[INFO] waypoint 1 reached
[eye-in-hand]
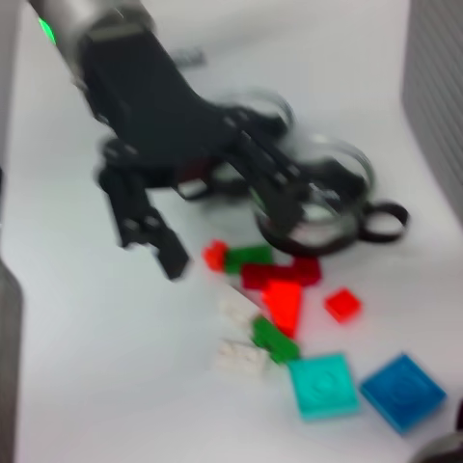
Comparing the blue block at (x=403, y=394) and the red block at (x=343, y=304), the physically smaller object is the red block.
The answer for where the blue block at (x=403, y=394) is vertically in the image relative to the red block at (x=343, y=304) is down.
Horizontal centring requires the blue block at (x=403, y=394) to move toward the left.
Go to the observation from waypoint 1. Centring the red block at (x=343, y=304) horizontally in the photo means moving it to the left.
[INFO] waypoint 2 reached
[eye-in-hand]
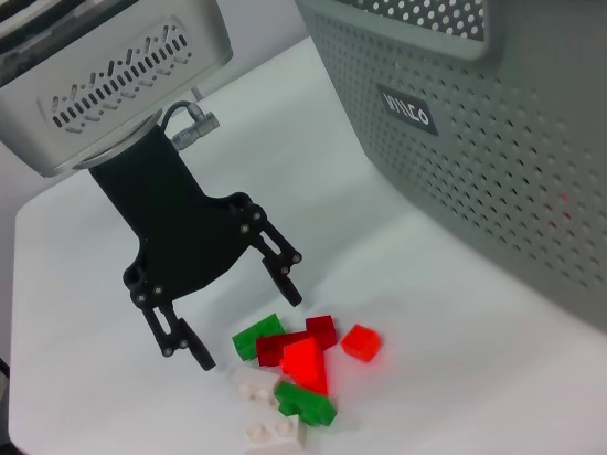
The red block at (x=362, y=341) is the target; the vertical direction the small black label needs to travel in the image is down.
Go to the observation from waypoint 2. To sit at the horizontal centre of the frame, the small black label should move left.
